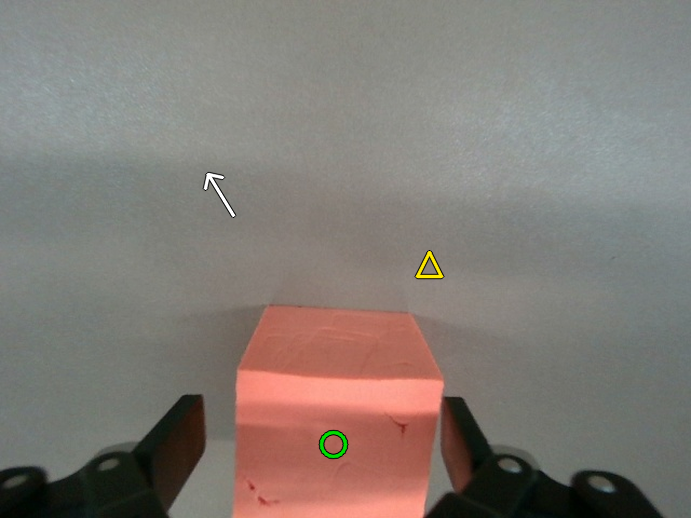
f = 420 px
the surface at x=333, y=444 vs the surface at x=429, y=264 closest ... surface at x=333, y=444
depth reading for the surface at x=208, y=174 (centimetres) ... 16
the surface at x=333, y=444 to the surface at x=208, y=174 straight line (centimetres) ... 11
